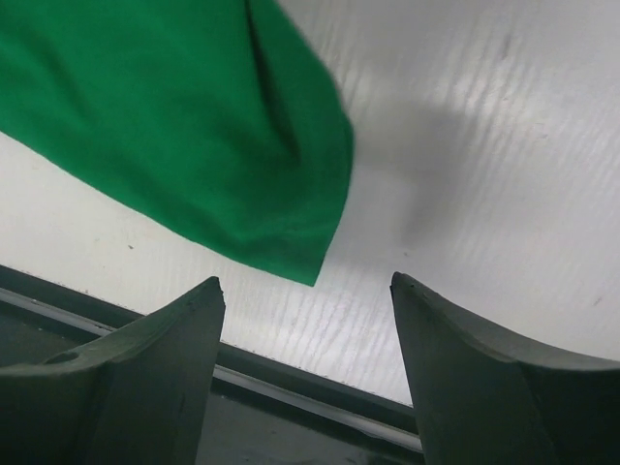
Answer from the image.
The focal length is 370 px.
Query: Does the black base rail at (291, 387) lie closer than 0.2 m to the tips of the claw? Yes or no?
Result: yes
